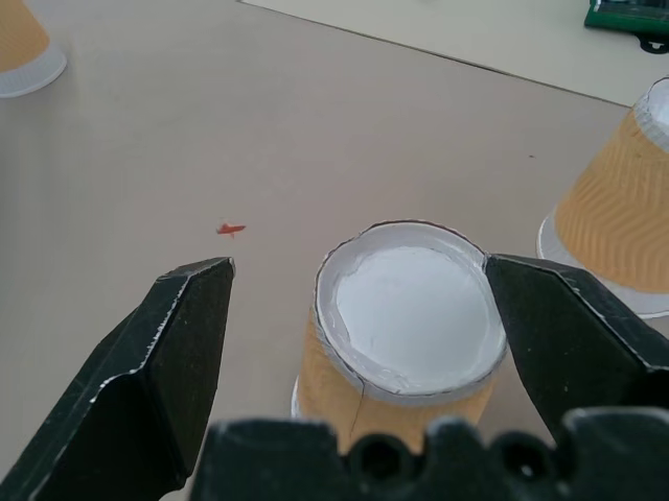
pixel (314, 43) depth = 13 inches.
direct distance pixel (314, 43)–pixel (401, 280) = 11 inches.
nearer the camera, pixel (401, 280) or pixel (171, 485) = Pixel (171, 485).
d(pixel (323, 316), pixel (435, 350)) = 1 inch.
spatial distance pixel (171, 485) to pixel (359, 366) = 2 inches.
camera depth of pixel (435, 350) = 4 inches.
